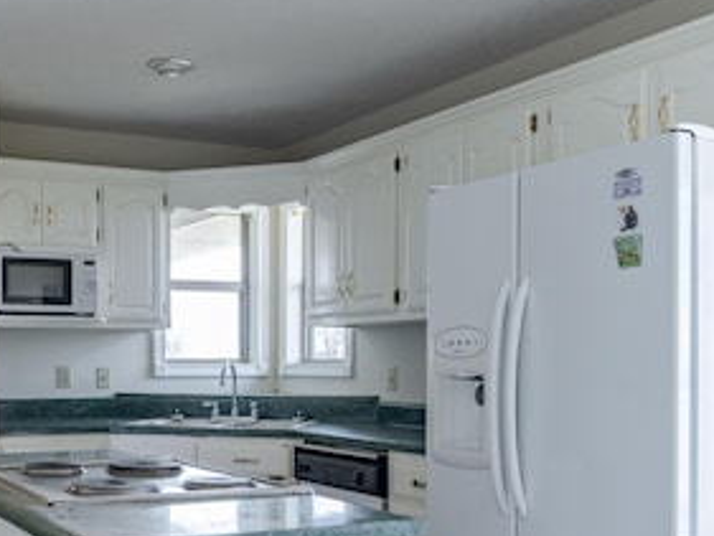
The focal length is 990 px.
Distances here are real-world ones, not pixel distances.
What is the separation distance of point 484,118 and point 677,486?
177 centimetres

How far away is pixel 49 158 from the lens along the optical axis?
5.34m

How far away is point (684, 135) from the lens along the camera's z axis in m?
2.69

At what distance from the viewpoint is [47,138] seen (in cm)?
535

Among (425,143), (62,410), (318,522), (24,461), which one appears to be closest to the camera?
(318,522)

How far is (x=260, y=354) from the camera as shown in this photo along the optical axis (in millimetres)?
5630

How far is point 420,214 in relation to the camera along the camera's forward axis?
4302mm

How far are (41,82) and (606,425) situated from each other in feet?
9.90

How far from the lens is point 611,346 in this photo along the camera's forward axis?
279 centimetres

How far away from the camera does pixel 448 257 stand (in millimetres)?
3367

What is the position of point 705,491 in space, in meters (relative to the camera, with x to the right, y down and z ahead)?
(0.87, 0.57, 2.66)

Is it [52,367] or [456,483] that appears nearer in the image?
[456,483]

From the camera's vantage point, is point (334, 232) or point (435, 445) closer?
point (435, 445)

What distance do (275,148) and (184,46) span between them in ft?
6.77

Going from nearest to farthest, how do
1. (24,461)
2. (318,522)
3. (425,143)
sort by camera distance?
(318,522) → (24,461) → (425,143)

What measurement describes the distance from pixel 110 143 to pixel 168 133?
34 centimetres

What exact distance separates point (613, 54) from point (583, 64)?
12cm

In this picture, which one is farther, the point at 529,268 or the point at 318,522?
the point at 529,268

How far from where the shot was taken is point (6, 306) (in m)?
4.66

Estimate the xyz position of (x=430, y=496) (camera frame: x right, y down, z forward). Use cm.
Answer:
(24, 77, 337)

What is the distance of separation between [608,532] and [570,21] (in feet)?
6.66

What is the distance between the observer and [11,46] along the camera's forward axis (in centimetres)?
396

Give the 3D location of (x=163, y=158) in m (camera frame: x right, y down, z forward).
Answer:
(-1.14, -0.64, 5.76)
